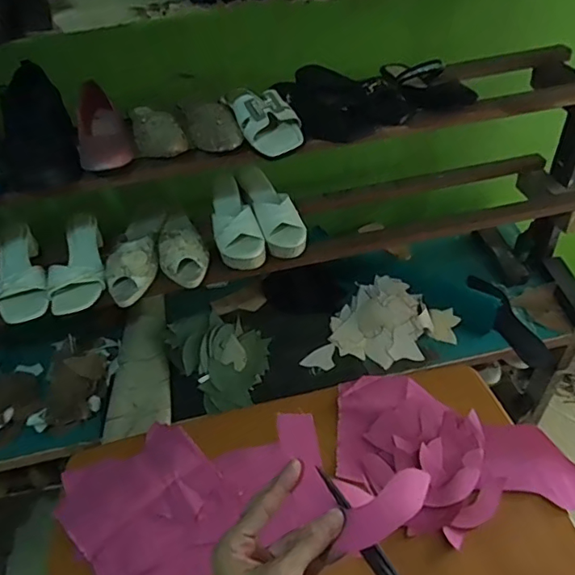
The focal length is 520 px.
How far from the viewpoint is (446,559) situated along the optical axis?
0.712m

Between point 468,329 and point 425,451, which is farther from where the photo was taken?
point 468,329

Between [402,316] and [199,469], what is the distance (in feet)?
1.680

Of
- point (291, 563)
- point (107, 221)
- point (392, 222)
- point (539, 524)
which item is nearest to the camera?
point (291, 563)

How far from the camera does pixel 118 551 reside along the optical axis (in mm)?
731

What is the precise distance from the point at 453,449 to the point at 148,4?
76.0cm

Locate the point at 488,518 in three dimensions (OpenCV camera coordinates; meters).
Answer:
(0.288, 0.331, 0.746)

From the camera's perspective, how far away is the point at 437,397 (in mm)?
894

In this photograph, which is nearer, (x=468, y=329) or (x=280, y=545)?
(x=280, y=545)

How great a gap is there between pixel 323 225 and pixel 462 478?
2.420 ft

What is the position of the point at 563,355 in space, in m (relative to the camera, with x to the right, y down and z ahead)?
(0.631, 0.156, 1.192)

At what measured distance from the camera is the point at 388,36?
1.074 meters

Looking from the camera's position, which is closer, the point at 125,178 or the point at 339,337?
the point at 125,178

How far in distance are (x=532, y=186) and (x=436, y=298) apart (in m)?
0.309

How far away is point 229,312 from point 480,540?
683mm

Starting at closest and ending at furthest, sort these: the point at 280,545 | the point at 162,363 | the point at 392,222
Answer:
the point at 280,545
the point at 162,363
the point at 392,222

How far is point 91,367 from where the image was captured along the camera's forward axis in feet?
3.380

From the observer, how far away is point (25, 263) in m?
0.946

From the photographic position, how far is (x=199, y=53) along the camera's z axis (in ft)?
3.266

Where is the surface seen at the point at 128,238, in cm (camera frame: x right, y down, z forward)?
(-30.7, -9.4, 100.3)

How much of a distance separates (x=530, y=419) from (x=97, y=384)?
106.3 cm

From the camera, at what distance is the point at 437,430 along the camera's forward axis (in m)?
0.835

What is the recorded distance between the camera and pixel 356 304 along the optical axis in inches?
44.65
